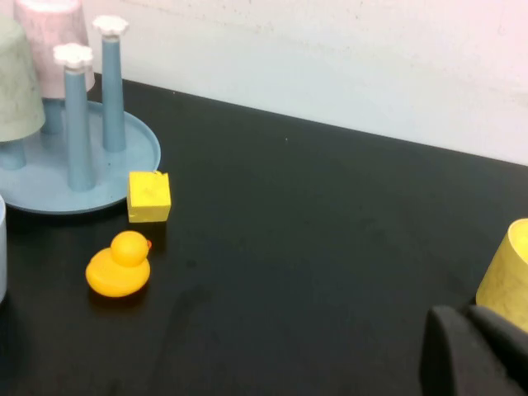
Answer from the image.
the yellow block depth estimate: 386 mm
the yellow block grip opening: 32 mm
